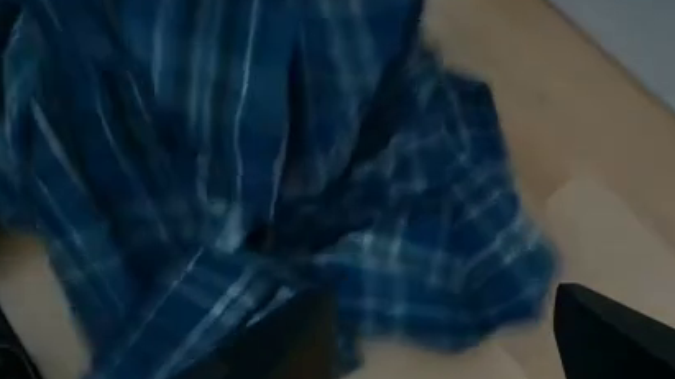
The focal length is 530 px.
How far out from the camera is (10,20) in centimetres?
41.3

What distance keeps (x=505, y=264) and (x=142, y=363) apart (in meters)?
0.23

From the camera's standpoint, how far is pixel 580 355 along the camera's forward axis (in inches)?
3.50

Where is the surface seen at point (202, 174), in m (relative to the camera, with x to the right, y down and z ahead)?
(-0.079, -0.008, 0.326)

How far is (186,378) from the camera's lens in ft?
0.22

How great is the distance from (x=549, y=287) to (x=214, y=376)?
31.5cm

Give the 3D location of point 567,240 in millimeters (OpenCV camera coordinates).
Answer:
(158, 35, 350)

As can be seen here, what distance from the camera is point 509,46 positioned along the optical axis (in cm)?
40.8

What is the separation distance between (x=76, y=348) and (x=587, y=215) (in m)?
0.36

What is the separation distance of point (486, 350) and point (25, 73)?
0.35 metres

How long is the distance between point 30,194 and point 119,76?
0.10 meters

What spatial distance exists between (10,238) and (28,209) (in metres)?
0.05

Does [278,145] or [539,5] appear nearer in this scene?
[278,145]

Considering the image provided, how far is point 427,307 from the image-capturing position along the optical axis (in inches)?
13.15

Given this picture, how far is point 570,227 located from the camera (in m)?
0.35

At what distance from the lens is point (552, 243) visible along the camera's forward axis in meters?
0.35

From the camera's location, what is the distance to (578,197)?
0.36m

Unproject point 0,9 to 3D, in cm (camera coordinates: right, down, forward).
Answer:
(-24.4, -13.2, 42.1)

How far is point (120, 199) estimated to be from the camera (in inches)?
13.70
